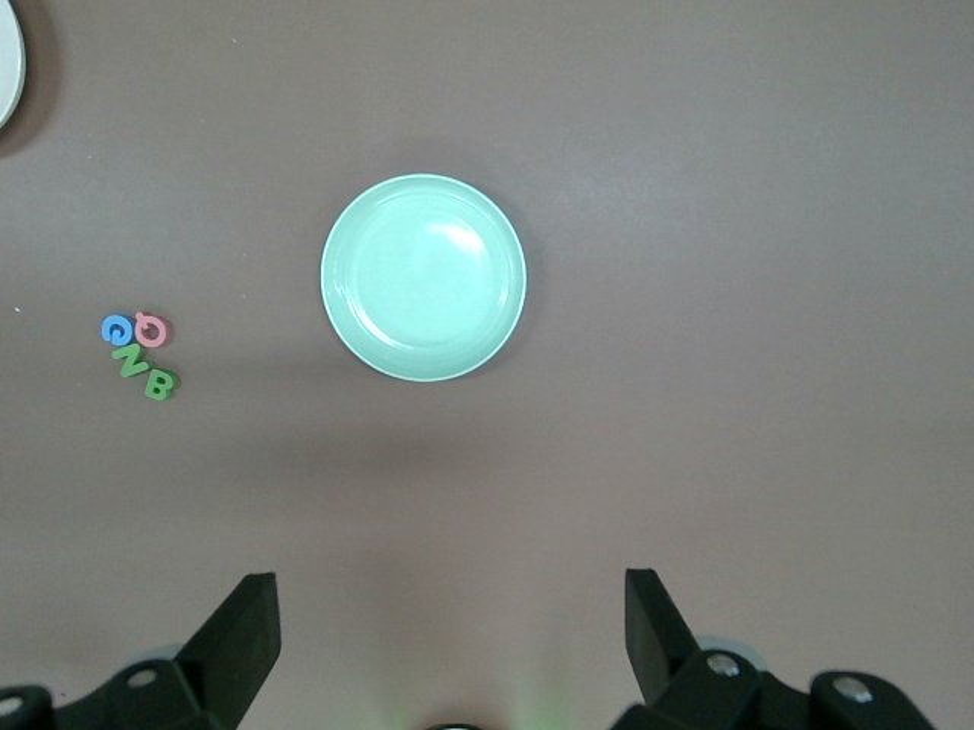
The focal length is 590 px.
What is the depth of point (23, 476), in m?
0.637
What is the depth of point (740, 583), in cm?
64.3
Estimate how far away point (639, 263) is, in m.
0.586
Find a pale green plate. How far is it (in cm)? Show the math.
Position in the image: (423, 277)
Opposite edges: (423, 174), (423, 380)
Apparent size = 380 - 174 = 206 px
Physical size ≈ 19.9 cm
Depth = focal length * physical size / apparent size = 590 * 19.9 / 206 = 57.0 cm
